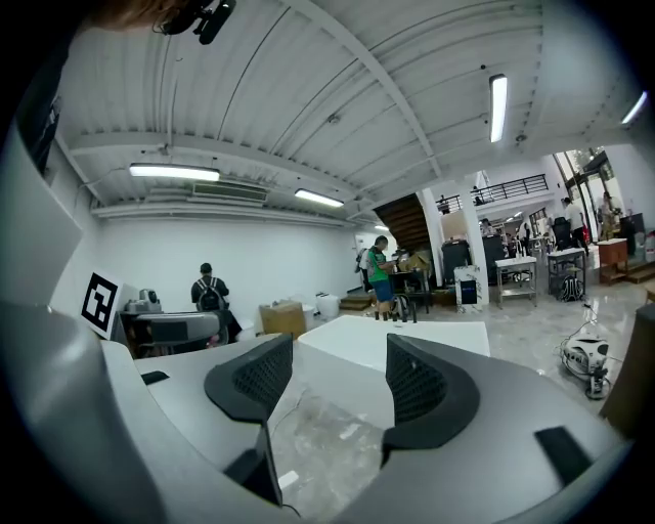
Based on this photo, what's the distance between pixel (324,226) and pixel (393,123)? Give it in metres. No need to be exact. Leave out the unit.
3.5
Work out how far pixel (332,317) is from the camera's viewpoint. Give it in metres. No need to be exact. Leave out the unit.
3.7
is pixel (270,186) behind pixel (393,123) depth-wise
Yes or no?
yes
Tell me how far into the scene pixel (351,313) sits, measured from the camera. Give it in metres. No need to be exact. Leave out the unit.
3.7
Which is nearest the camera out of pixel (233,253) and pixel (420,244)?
pixel (233,253)
